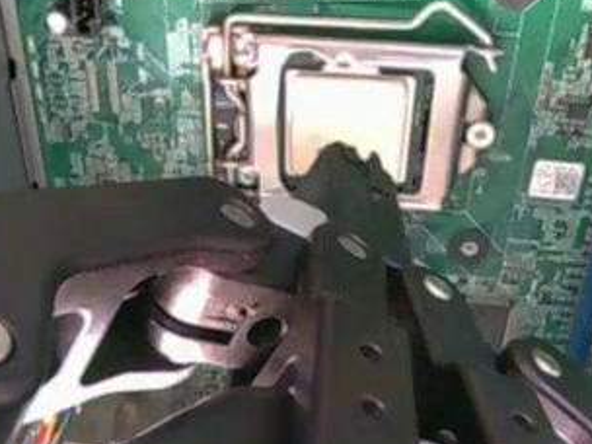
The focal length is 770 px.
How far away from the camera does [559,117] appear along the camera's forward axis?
0.201 m

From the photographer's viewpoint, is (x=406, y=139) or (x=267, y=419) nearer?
(x=267, y=419)

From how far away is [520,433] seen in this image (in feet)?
0.303

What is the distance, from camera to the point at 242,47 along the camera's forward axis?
0.197 m

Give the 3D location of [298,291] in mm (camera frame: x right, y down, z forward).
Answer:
(0, 10, 114)

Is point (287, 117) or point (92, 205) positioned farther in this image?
point (287, 117)

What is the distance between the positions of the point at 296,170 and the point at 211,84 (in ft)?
0.106

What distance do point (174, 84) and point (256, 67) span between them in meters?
0.025

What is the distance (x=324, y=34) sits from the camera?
194 millimetres

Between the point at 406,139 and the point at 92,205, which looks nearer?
the point at 92,205

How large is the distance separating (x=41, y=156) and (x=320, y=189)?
11.4cm

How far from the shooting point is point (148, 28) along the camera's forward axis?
0.201 meters

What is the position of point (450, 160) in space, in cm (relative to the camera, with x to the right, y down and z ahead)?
(4.1, -1.6, 20.6)

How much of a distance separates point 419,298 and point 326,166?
0.040m

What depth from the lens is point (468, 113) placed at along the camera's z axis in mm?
201

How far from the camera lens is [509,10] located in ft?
0.615

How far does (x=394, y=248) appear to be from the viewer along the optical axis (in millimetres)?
134

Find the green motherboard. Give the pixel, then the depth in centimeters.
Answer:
(554, 30), 18.9 centimeters
